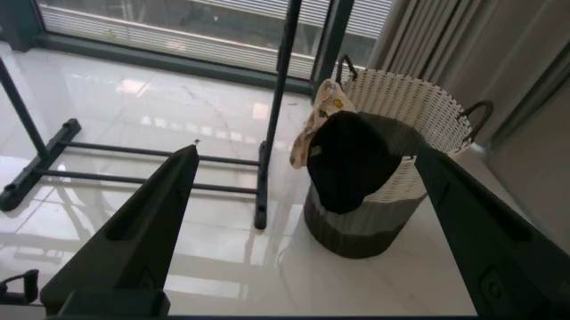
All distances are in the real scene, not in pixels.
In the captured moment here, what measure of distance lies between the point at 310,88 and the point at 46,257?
131.1 cm

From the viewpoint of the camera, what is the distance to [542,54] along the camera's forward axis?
1.327 metres

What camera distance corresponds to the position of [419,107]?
103.9cm

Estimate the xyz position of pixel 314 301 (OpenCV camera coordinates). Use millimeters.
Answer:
(92, 421, 841)

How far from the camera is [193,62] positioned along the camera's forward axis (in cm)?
154.8

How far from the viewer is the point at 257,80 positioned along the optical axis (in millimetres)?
1562

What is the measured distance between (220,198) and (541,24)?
157.4cm

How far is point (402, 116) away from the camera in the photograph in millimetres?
1092

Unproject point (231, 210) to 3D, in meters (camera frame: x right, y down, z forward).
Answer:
(-0.185, 0.183, 1.022)

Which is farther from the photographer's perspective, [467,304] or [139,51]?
[139,51]

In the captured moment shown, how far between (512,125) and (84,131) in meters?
2.013

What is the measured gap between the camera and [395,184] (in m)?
0.713

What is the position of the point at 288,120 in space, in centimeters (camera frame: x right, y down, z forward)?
(2.4, -19.2, 145.6)

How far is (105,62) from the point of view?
4.941 feet

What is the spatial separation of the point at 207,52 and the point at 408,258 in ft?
4.499

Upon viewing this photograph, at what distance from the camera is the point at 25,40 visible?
1433 millimetres

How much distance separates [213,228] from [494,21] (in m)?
1.480

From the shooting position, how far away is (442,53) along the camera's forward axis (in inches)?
52.20

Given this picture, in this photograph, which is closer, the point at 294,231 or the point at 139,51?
the point at 294,231

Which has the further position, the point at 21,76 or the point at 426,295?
the point at 21,76

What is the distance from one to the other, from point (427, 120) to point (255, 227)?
71.5cm
